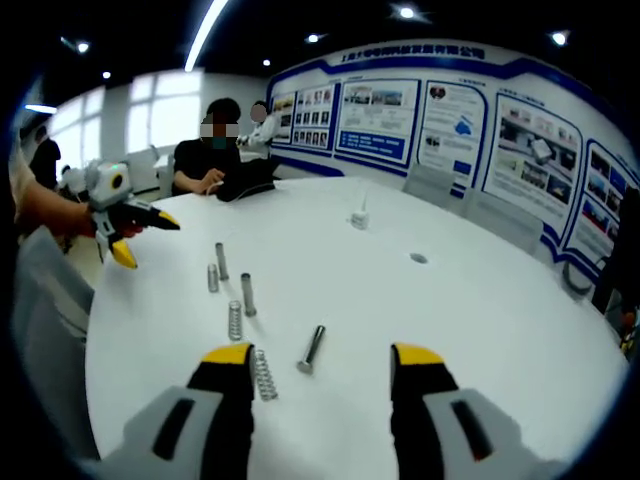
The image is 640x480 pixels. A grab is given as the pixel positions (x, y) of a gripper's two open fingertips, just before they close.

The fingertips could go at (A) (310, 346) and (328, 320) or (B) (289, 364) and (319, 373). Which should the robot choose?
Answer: B

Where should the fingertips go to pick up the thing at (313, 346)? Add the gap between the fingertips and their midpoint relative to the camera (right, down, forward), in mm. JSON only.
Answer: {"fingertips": [[295, 380], [327, 321]], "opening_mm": 87, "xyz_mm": [-11, 106, 206]}

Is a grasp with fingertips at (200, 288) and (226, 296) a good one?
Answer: No

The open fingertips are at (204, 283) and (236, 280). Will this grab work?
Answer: No

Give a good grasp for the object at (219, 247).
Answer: [[208, 260], [235, 266]]

